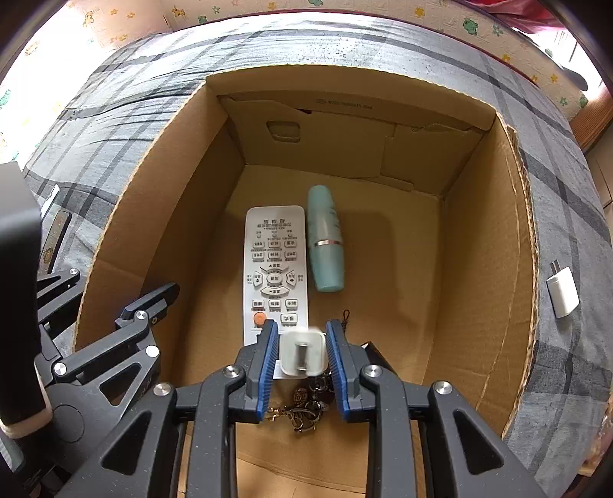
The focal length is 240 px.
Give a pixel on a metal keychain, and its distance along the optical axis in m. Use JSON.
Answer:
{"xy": [306, 406], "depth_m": 0.154}

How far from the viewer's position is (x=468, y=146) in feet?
0.414

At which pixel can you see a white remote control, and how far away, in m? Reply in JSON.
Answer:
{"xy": [274, 264], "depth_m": 0.172}

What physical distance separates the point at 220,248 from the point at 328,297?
107 millimetres

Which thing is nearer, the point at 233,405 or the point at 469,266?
the point at 233,405

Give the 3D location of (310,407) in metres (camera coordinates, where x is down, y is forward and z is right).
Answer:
(0.105, 0.153, 0.006)

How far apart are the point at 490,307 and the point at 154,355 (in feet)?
0.585

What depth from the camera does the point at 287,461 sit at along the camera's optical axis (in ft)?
0.476

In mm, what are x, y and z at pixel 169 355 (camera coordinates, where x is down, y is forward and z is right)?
(80, 175, -119)

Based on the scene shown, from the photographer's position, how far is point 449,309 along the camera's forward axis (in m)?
0.147

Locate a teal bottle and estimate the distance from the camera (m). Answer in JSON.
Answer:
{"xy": [325, 245], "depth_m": 0.172}

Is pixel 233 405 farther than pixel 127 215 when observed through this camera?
No

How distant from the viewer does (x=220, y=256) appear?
0.204 meters

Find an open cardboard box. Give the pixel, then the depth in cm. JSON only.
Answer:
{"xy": [184, 184], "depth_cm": 14.4}

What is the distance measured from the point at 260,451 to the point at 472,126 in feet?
0.972

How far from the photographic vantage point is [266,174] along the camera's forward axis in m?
0.226

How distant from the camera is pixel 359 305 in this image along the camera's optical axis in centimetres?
17.7

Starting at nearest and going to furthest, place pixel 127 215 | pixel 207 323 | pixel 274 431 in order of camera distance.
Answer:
1. pixel 127 215
2. pixel 274 431
3. pixel 207 323

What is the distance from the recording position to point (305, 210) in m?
0.208

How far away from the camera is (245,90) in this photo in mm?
141

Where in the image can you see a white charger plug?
(302,354)

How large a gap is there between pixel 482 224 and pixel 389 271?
85mm
